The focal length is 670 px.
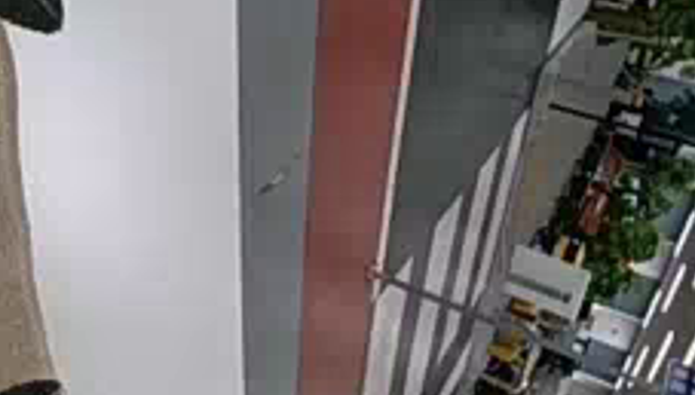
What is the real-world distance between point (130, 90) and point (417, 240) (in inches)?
161.19

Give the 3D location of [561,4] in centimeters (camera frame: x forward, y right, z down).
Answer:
(653.2, 208.3, -188.2)

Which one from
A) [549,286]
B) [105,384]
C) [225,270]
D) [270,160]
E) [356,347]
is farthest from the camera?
[549,286]

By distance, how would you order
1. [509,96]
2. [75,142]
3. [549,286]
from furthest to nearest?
[549,286] > [509,96] > [75,142]

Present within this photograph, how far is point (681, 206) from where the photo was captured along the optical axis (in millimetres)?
13165

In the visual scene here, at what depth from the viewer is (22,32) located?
33.2 centimetres

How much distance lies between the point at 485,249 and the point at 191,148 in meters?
6.424

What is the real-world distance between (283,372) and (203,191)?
2.634 meters

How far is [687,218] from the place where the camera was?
13133 mm

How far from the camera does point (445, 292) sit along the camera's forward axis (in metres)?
5.731

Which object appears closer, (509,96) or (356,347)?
(356,347)

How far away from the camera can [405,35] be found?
3082 millimetres

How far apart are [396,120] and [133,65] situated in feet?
9.739

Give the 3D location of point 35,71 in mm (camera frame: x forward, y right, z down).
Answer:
(346, -165, -67)

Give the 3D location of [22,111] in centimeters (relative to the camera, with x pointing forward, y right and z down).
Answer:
(34.6, -17.2, -4.6)

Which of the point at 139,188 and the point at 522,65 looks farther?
the point at 522,65

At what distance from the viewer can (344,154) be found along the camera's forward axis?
9.467 feet

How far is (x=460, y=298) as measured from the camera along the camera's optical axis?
6327 mm

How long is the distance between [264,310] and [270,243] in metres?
0.317

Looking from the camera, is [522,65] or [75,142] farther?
[522,65]

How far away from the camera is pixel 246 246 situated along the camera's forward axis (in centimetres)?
232.8

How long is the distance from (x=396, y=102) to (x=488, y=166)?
2634mm

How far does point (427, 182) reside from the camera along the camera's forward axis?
4.205m
